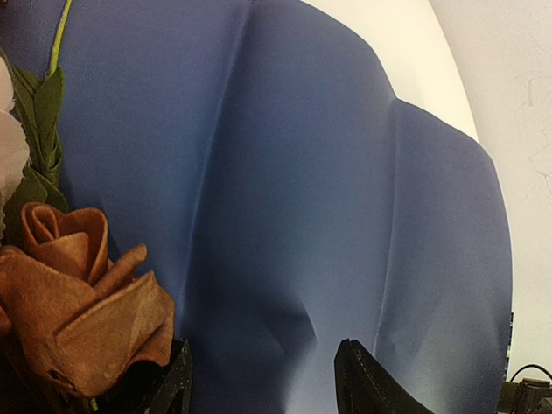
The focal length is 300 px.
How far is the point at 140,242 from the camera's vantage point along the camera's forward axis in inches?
3.58

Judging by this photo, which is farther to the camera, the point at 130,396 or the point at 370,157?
the point at 370,157

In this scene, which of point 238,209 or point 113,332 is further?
point 238,209

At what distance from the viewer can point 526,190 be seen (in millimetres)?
393

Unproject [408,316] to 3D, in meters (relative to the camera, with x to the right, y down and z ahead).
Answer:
(0.090, 0.074, 0.180)

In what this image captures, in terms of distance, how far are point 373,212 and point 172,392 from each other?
5.33 inches

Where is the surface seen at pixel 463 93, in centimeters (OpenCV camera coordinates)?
(29.0, -17.3, 37.5)

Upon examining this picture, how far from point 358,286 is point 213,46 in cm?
13.7

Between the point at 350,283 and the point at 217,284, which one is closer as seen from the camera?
the point at 217,284

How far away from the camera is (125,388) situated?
0.06 metres

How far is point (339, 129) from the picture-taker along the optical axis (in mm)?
153

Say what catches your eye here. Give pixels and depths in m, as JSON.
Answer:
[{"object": "reddish rose", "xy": [78, 305], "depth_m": 0.057}]

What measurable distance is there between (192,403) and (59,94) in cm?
11.7

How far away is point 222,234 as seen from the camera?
0.11 metres

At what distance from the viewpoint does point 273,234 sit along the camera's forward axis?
0.12 metres

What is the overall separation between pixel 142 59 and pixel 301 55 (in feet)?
0.28

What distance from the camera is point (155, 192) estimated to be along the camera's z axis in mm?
97

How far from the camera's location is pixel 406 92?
0.738 ft
